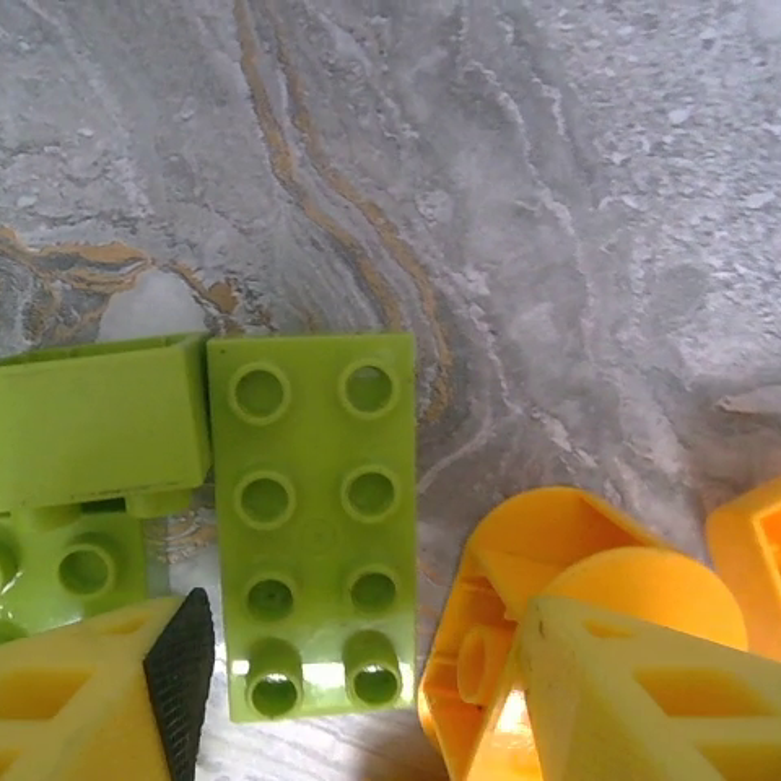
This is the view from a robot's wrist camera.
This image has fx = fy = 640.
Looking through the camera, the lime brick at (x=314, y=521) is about 100 millimetres away.
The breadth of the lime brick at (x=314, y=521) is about 31 millimetres.
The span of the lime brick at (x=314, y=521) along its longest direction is 63 millimetres.
